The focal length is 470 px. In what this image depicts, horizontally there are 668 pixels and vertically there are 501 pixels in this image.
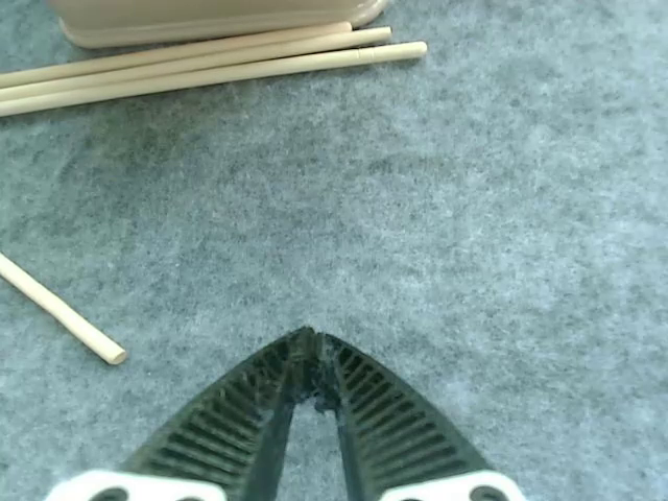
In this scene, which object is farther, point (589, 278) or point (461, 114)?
point (461, 114)

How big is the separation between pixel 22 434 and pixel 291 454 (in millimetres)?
90

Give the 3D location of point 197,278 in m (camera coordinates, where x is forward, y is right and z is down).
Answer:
(0.163, -0.051, 0.009)

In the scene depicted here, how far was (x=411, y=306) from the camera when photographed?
15.1 cm

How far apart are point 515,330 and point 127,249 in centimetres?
13.5

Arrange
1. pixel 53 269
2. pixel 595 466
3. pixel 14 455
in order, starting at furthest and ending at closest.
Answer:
1. pixel 53 269
2. pixel 14 455
3. pixel 595 466

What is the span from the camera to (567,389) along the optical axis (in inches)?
5.41

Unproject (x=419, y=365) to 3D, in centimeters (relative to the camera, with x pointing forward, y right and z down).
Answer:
(14.5, 2.2, 3.5)

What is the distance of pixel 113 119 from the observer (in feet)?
0.620

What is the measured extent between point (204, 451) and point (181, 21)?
16.9 centimetres

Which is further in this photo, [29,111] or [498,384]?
[29,111]

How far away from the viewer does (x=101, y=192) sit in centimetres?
17.9

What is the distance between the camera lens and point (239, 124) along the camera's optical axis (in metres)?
0.181

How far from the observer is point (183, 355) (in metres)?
0.155

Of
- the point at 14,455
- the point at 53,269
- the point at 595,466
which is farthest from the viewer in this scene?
the point at 53,269

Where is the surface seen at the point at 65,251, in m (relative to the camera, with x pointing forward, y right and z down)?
(0.173, -0.103, 0.000)

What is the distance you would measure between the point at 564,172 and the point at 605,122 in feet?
0.080

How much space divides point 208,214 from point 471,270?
0.094 m

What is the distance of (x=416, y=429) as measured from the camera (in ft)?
0.298

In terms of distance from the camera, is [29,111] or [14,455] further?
[29,111]

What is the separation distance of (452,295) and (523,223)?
0.034m

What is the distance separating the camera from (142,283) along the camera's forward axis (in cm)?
16.5

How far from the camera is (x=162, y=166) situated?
18.0 centimetres
